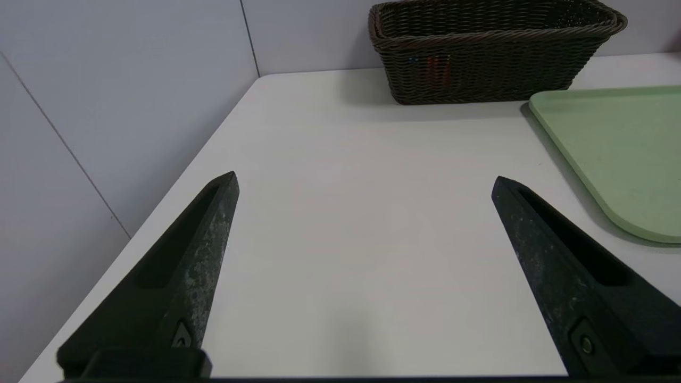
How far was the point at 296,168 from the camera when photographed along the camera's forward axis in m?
0.391

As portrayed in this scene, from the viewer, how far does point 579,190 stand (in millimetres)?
312

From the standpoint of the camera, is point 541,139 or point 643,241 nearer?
point 643,241

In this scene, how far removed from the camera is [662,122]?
1.245 feet

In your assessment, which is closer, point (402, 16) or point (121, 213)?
point (121, 213)

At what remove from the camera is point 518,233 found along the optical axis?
10.5cm

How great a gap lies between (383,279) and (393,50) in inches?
11.24

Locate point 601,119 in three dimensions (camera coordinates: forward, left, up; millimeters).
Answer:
(396, -306, 87)

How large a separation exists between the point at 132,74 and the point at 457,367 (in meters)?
0.404

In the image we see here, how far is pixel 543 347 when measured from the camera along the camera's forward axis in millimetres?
206

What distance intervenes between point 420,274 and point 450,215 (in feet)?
0.238

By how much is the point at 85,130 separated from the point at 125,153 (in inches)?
2.07

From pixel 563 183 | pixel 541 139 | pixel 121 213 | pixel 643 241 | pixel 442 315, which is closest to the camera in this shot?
pixel 442 315

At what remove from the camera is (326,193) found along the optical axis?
1.141ft

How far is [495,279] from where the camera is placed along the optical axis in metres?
0.249

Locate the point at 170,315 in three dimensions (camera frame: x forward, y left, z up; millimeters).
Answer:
(69, 34, -25)

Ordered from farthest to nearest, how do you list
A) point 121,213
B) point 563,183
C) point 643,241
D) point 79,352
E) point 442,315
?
point 121,213, point 563,183, point 643,241, point 442,315, point 79,352

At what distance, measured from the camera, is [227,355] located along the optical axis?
0.737 ft

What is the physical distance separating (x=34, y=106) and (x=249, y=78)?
1.309ft

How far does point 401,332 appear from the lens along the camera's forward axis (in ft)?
0.735

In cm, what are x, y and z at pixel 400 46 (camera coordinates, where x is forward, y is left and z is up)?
(40.4, -7.1, 17.5)

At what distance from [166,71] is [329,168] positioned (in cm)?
23.4

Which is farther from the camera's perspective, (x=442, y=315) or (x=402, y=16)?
(x=402, y=16)
